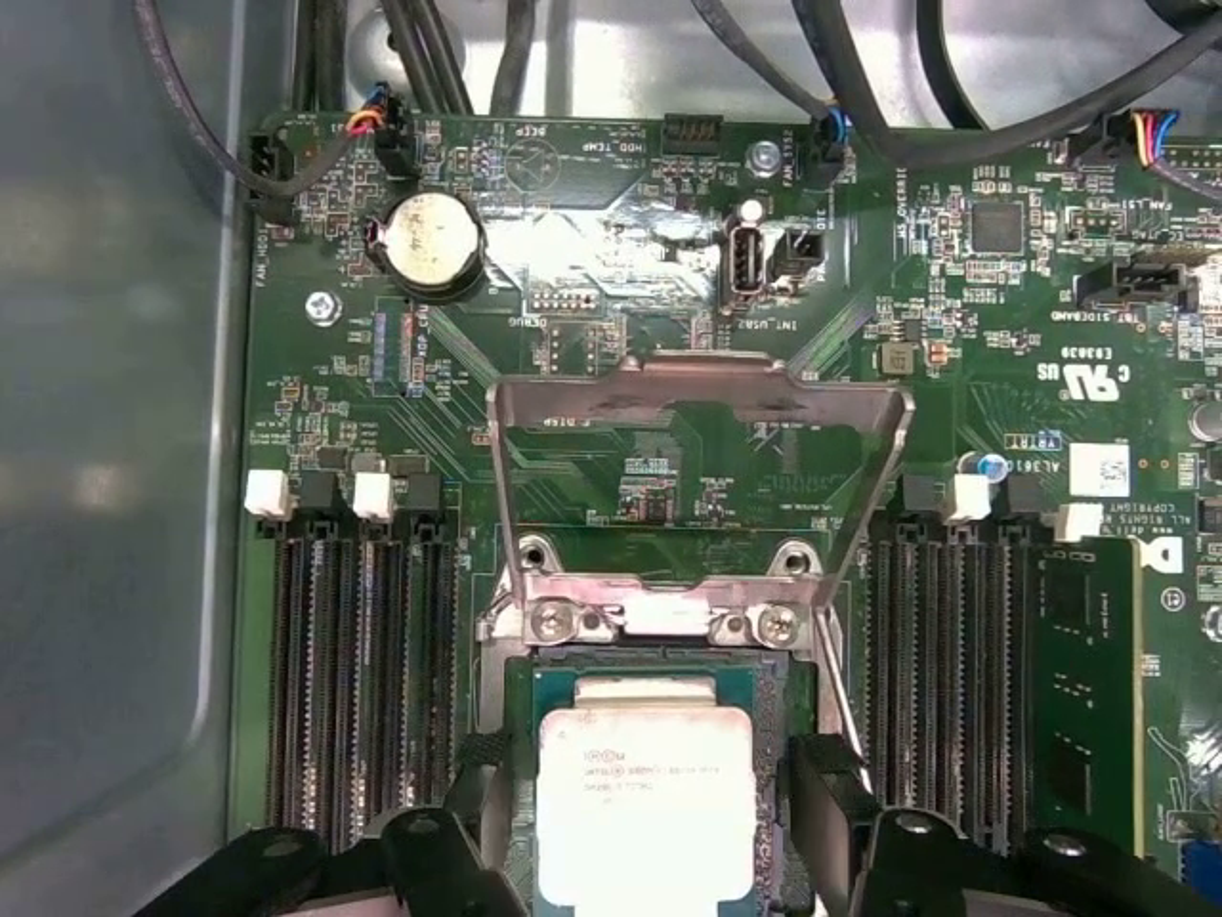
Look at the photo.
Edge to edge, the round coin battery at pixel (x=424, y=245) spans 1.0 inches.
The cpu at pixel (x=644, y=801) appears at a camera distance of 5.8 inches.
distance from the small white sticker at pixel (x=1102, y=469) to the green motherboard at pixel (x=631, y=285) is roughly 4.4 inches
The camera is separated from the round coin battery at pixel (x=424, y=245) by 6.3 inches.
